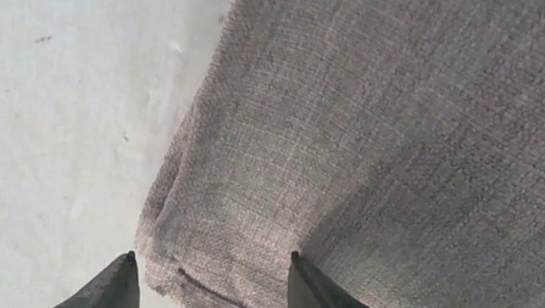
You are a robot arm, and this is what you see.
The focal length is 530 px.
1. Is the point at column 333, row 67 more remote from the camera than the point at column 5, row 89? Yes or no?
no
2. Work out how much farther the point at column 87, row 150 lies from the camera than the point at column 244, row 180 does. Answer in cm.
2.5 cm
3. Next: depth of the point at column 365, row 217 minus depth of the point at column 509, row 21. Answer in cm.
2.8 cm
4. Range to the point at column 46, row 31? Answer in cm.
15.2 cm
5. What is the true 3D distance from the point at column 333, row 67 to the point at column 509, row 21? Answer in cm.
3.5 cm
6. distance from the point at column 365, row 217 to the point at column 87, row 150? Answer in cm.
9.2 cm
